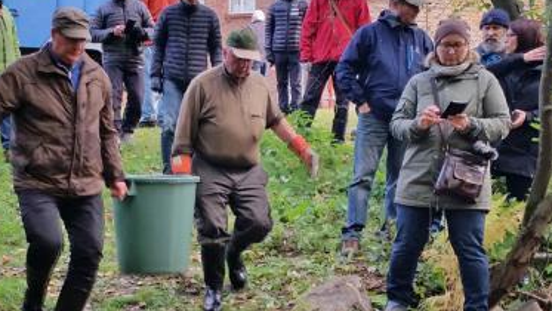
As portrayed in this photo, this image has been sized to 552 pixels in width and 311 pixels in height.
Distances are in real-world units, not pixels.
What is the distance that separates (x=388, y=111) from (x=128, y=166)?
171 inches

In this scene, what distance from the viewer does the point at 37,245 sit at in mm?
6328

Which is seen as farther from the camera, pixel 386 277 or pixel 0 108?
pixel 386 277

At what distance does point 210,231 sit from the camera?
7.37 metres

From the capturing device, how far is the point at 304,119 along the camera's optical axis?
498 inches

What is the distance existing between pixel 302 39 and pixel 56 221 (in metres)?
6.56

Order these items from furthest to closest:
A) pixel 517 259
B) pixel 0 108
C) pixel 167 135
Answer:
pixel 167 135
pixel 517 259
pixel 0 108

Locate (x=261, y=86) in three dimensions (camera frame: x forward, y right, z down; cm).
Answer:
(761, -11, -51)

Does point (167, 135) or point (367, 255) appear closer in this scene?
point (367, 255)

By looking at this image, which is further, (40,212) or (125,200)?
(125,200)

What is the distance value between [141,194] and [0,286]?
1314mm

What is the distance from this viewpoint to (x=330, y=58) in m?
12.4

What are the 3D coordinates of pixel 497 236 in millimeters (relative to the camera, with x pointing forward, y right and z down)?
(7581, 1630, 596)

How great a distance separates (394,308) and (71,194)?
2.55m

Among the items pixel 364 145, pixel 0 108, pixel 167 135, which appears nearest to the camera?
pixel 0 108

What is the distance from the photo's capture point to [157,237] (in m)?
8.22

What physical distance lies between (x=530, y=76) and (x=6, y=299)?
445 centimetres

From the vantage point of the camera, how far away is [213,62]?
36.1 feet

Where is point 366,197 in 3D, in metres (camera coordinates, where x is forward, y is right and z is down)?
(8.73, 0.77, 0.36)

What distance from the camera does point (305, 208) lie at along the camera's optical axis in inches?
420

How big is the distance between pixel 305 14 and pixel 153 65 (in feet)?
8.80

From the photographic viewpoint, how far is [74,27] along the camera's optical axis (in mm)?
6199

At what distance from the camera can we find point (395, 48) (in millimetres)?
8707
